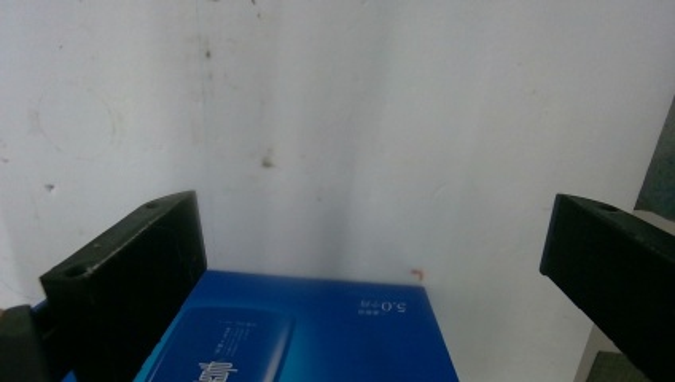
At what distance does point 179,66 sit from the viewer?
214mm

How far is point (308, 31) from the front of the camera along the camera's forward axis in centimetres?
20.7

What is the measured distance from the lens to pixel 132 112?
8.81 inches

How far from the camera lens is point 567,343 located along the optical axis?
279 millimetres

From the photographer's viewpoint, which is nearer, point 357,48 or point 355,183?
point 357,48

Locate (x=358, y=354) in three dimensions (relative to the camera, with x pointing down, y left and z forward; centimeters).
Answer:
(9.0, -1.2, 19.0)

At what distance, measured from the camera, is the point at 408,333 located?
20.9 centimetres

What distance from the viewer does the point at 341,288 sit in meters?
0.250

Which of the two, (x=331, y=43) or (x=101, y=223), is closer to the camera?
(x=331, y=43)

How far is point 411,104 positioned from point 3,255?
319 millimetres

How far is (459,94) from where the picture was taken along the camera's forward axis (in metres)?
0.218

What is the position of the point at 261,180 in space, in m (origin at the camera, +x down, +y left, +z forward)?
(-0.007, 0.052, 0.237)

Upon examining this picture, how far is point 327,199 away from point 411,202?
0.193 feet

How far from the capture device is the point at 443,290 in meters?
0.264

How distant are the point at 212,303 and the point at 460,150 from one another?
190 mm

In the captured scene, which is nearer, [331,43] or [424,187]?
[331,43]

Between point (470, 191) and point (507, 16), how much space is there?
0.361 feet
